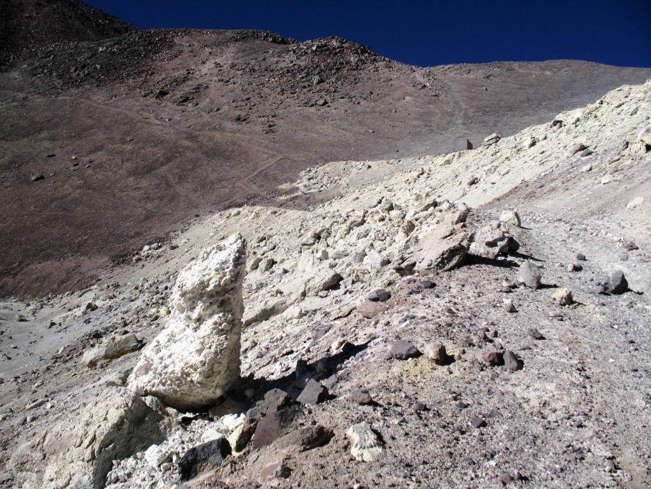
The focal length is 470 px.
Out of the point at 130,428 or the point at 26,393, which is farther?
the point at 26,393

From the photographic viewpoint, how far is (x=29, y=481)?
127 inches

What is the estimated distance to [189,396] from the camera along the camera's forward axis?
3.61m

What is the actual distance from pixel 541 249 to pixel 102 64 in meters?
33.9

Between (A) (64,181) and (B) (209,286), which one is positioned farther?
(A) (64,181)

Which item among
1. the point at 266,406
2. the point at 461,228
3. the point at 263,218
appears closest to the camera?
the point at 266,406

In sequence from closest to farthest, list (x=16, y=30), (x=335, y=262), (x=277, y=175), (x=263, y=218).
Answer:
(x=335, y=262), (x=263, y=218), (x=277, y=175), (x=16, y=30)

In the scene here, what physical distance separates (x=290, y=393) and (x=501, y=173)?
8589 mm

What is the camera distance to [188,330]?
3.77 m

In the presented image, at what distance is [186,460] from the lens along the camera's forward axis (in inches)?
111

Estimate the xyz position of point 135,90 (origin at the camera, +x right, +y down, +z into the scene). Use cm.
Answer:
(-1199, -971, 2947)

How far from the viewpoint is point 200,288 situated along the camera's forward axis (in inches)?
143

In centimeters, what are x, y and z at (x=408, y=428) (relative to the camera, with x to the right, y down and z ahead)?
(48, 107, 273)

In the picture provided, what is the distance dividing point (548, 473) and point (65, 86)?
3449cm

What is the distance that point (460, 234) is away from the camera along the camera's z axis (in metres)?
4.98

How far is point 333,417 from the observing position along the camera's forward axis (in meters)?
2.88

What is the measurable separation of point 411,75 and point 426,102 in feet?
16.0

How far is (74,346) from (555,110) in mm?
23962

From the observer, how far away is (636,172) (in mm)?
7457

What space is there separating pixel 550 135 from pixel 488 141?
3.42m

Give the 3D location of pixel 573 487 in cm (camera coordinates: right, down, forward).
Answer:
(122, 120, 231)

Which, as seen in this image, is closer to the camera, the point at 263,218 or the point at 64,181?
the point at 263,218

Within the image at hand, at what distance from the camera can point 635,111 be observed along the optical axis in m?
9.48
